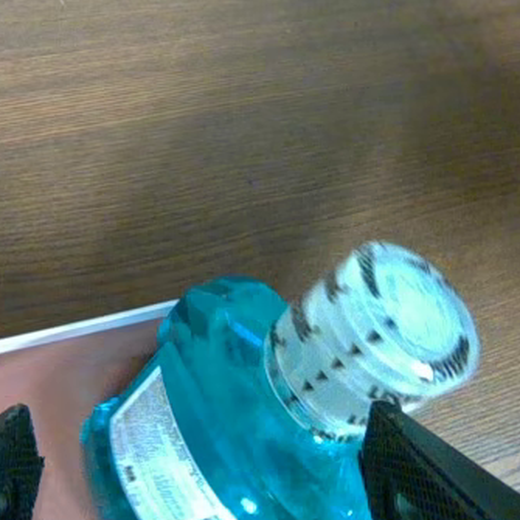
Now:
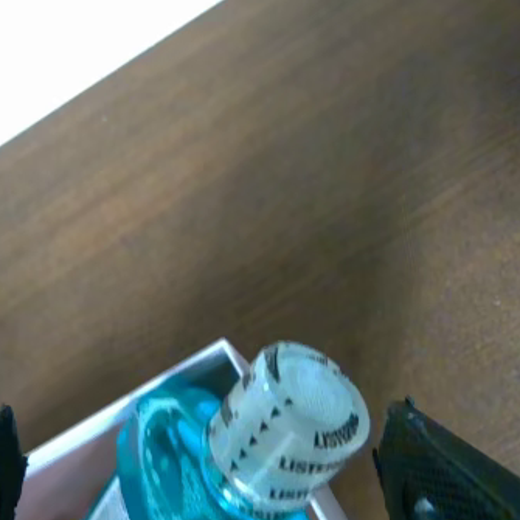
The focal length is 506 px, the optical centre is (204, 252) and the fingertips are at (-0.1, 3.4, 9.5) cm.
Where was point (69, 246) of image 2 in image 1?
out of view
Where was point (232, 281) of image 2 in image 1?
[162, 222]
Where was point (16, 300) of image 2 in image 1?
out of view
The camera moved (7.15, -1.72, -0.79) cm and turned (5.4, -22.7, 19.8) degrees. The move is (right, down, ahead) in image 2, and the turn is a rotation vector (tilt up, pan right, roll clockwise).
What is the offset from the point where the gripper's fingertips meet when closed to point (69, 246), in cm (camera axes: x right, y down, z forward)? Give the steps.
Same point in image 1: out of view, so can't triangulate
Depth ≈ 33.3 cm
Right of the camera = (x - centre x) × depth / focal length = (69 - 204) × 33.3 / 506 = -8.9 cm
Down from the camera = (y - centre y) × depth / focal length = (246 - 252) × 33.3 / 506 = -0.4 cm
From the fingertips = (right, down, depth) - fingertips = (-8.9, -0.4, 33.3) - (-0.1, 3.4, 9.5) = (-8.8, -3.8, 23.8) cm
If I closed now, would that point be between the fingertips? no
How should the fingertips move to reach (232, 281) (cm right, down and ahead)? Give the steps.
Same point in image 1: (162, 222)
Lens distortion: small
Corrected for the turn = (162, 222) rotated by (-5.4, 22.7, -19.8) degrees = (364, 250)
Disparity in x = 364 - 232 = 132 px
Pixels from centre = 364 - 204 = 160 px
Depth = (focal length × move right - pixels from centre × move ahead) / disparity = (506 × 7.15 - 160 × (-0.79)) / 132 = (3617.9 - (-126.4)) / 132 = 3744.3 / 132 = 28.4 cm
Right of the camera = (x - centre x) × depth / focal length = (232 - 204) × 28.4 / 506 = 1.6 cm
Down from the camera = (y - centre y) × depth / focal length = (281 - 252) × 28.4 / 506 = 1.6 cm
From the fingertips = (right, down, depth) - fingertips = (1.6, 1.6, 28.4) - (-0.1, 3.4, 9.5) = (1.7, -1.8, 18.9) cm
If I closed now, would that point be between the fingertips? no
